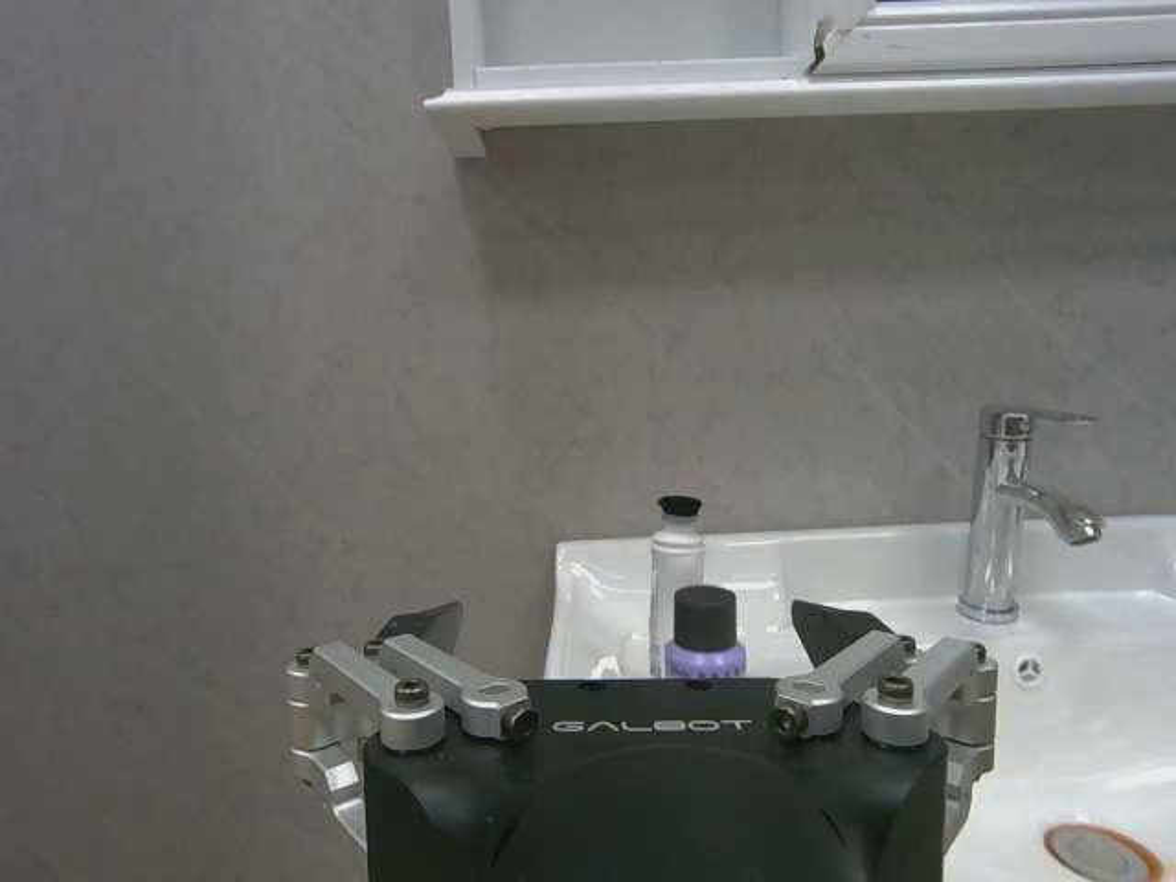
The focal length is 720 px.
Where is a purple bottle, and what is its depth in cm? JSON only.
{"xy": [704, 651], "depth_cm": 38.3}
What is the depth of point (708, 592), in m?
0.400
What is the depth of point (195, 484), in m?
0.701
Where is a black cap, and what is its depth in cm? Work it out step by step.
Location: (704, 607)
Opposite edges: (705, 585), (705, 651)
Size in pixels = 651 − 585 = 66 px
True size ≈ 3.7 cm
Distance = focal length × true size ÷ size in pixels = 720 × 3.7 ÷ 66 = 40.4 cm
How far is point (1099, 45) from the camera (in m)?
0.547
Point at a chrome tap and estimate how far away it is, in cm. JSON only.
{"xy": [1002, 495], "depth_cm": 61.9}
